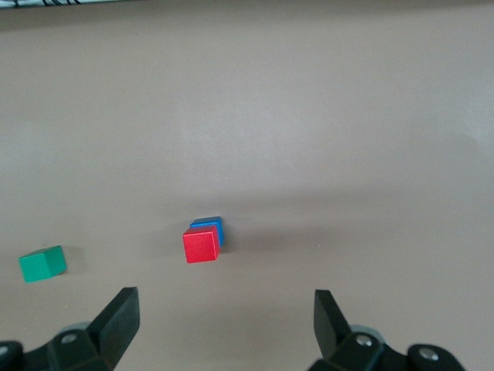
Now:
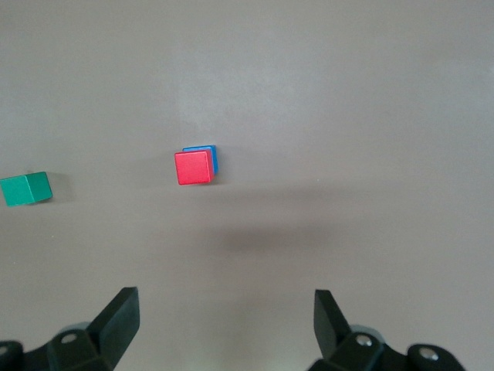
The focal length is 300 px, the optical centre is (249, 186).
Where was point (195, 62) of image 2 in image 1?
[199, 142]
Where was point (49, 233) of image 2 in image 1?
[62, 304]
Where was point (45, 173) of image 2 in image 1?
[60, 247]
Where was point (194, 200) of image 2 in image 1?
[202, 268]
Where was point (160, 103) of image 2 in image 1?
[168, 179]
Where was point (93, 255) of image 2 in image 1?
hidden
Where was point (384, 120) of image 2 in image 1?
[378, 187]
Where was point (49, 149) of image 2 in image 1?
[64, 225]
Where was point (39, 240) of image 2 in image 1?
[53, 311]
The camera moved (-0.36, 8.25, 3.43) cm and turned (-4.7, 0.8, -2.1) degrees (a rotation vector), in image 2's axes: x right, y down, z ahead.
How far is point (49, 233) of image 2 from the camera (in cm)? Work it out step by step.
Match in image 1: (62, 304)
Lens distortion: small
Without the rotation = (62, 304) rotated by (4.7, -0.8, 2.1) degrees = (58, 271)
Parallax in y = 271 - 233 = 38 px
Pixels from centre = 271 - 186 = 85 px
Depth = (focal length · move down - pixels from centre · move ahead) / parallax = (300 · 8.25 - 85 · 3.43) / 38 = (2475 - 291.55) / 38 = 2183.45 / 38 = 57.5 cm
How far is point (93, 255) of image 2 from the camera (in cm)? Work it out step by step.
Match in image 1: hidden, so can't triangulate
Depth by eye ≈ 57.9 cm
